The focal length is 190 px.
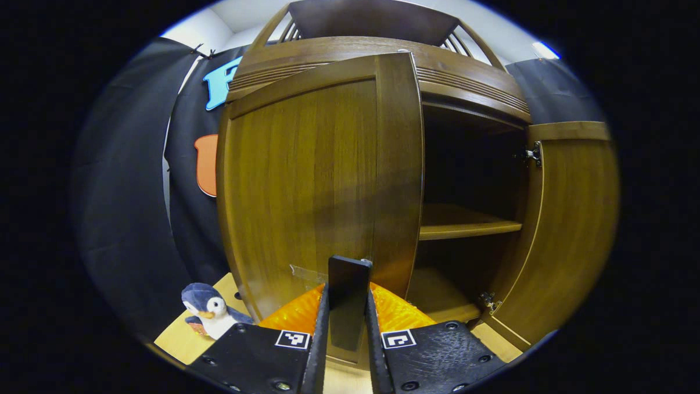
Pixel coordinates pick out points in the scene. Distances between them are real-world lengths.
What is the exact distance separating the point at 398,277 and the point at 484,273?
386mm

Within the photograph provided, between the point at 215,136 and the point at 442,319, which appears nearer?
the point at 442,319

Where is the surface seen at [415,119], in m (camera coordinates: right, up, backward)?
(0.045, 0.061, -0.113)

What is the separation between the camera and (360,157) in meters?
0.134

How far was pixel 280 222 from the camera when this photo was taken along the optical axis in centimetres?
17.1

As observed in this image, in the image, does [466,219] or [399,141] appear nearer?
[399,141]

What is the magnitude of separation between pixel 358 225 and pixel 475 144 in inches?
17.25

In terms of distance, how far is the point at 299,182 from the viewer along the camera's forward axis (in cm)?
15.6

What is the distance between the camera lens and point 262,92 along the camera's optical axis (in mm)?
163

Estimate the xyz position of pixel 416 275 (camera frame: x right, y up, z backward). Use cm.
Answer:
(22.1, -29.6, -54.0)

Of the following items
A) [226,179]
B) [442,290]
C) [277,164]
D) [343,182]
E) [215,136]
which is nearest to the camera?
[343,182]

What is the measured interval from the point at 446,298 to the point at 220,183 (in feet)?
1.912

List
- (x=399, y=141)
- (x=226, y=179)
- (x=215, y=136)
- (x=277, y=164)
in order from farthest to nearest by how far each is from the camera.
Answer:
(x=215, y=136) > (x=226, y=179) > (x=277, y=164) > (x=399, y=141)

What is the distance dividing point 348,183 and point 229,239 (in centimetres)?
20.4

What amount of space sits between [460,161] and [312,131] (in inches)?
18.76

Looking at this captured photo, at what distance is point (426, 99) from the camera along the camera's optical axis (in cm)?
20.8

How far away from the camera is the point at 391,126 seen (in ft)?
0.397

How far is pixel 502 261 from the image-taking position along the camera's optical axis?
274 mm

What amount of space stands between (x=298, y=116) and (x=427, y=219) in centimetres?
27.9

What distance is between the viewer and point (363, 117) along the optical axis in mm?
128

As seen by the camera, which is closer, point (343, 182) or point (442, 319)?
point (343, 182)

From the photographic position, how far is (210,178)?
58.7 centimetres

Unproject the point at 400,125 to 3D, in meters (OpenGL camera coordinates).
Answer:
(0.035, 0.057, -0.118)
